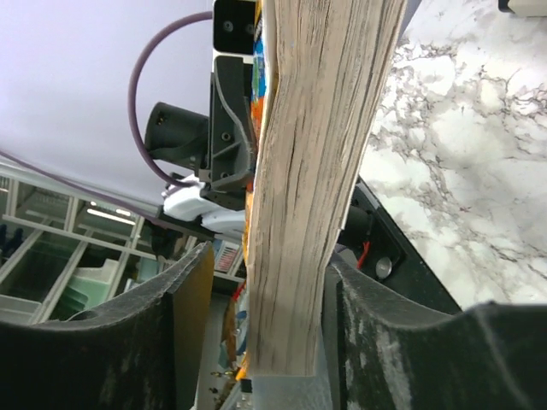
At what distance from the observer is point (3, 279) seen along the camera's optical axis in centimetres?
211.7

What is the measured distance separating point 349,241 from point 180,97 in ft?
1.400

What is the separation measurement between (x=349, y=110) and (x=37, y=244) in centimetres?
288.8

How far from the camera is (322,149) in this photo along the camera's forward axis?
0.330ft

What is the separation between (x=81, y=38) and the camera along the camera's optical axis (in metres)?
0.582

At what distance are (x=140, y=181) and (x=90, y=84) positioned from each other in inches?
8.20

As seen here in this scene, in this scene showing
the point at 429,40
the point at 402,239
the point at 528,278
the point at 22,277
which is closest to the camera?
the point at 528,278

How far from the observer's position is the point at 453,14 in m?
0.493

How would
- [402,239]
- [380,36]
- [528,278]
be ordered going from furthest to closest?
[402,239], [528,278], [380,36]

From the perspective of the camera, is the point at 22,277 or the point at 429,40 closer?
the point at 429,40

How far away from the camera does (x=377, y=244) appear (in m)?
0.486

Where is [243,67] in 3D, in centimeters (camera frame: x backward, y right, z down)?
(-24.6, -2.4, -10.4)

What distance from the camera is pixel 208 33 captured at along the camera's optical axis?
2.000ft

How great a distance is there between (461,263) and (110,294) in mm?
2405

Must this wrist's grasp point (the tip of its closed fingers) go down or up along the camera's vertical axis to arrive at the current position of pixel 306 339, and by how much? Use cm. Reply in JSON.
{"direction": "down", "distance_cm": 3.3}

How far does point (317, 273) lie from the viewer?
12.2cm

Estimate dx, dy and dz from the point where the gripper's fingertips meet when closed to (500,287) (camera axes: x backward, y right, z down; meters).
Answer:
(-0.159, 0.214, 0.055)

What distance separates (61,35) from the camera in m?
0.576

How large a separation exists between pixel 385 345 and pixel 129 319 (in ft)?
0.173

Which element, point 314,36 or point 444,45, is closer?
point 314,36

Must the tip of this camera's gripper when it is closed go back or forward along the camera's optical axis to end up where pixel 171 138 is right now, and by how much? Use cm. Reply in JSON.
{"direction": "forward", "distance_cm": 16.8}

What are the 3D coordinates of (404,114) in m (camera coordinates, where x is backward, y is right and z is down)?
(-0.530, 0.204, -0.147)

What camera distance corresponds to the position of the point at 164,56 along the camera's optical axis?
616 millimetres

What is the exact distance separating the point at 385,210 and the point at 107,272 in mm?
2423

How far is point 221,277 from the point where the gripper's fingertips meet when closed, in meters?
2.557

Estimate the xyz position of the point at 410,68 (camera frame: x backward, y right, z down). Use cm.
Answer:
(-55.4, 22.4, -23.2)
